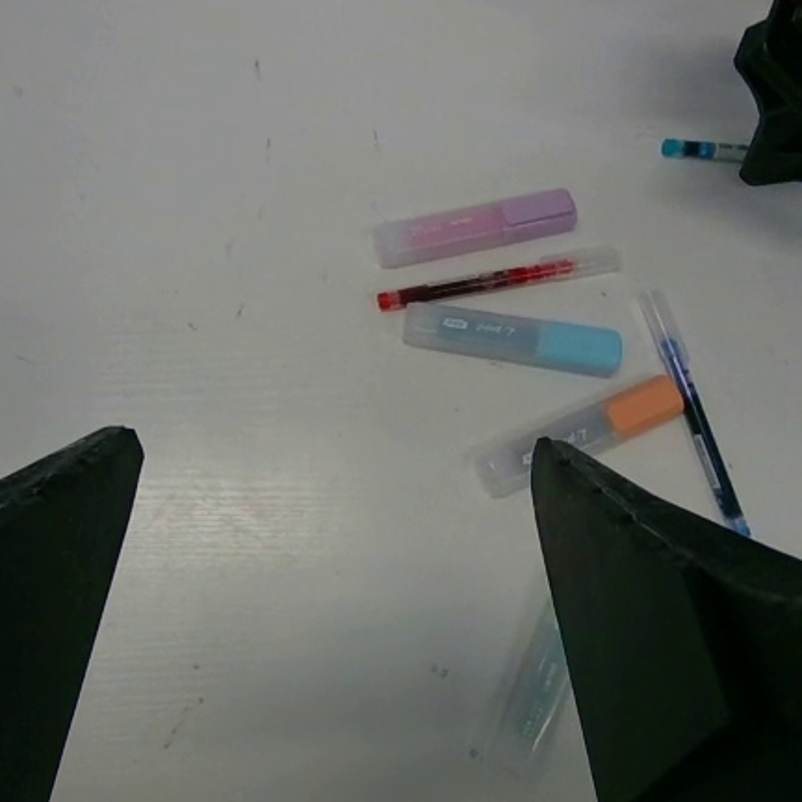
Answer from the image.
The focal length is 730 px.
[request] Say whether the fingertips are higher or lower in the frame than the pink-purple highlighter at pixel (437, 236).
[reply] lower
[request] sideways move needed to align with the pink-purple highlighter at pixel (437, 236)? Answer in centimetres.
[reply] 4.7 cm right
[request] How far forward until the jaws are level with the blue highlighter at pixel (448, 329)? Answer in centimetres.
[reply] 18.2 cm
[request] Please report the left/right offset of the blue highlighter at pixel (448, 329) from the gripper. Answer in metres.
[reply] 0.051 m right
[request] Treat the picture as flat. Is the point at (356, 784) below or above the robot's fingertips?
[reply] below
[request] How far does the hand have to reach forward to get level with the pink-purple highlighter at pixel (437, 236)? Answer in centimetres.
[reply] 23.3 cm
